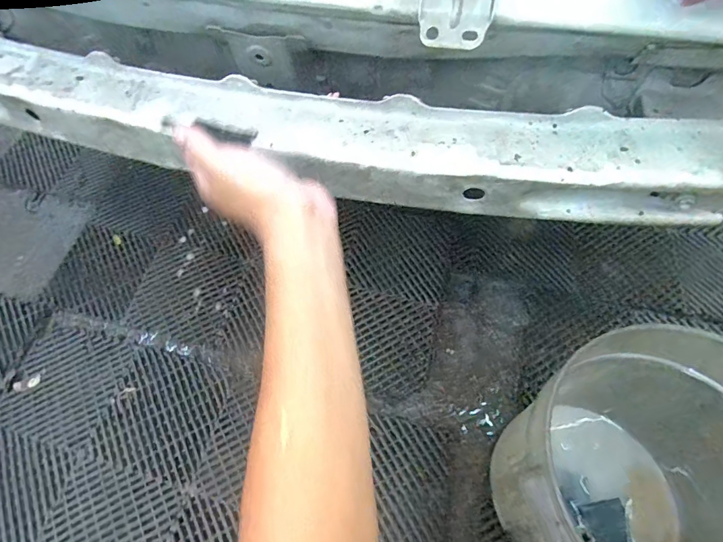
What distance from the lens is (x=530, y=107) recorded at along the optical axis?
550 millimetres

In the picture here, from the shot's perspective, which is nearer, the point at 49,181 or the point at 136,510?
the point at 136,510

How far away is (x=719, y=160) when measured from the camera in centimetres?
42.6

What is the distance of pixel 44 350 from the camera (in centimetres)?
77.0

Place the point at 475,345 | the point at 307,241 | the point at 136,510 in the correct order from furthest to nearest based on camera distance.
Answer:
the point at 475,345 → the point at 136,510 → the point at 307,241

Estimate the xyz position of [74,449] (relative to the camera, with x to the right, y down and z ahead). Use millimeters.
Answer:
(-488, 303, 685)

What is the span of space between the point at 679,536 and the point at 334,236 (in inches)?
27.82

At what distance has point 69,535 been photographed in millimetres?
624

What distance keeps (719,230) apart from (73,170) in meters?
1.447

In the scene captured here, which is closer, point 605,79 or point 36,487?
point 605,79

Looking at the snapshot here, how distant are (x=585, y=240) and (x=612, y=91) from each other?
1.625 ft

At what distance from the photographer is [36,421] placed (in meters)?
0.707

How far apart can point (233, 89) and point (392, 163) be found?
0.640ft

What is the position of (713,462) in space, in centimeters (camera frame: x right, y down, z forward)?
(46.3, 25.4, 59.9)

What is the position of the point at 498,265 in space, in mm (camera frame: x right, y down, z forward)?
(281, -12, 903)

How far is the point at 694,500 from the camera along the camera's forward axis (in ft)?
2.079

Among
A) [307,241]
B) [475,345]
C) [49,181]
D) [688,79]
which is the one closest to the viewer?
[307,241]

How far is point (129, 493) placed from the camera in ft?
2.166

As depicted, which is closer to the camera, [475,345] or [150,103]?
[150,103]

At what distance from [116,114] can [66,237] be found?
585 mm

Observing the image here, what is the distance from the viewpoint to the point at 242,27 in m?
0.437

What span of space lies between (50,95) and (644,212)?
0.666 meters

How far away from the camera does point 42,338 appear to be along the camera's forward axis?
78.0 centimetres
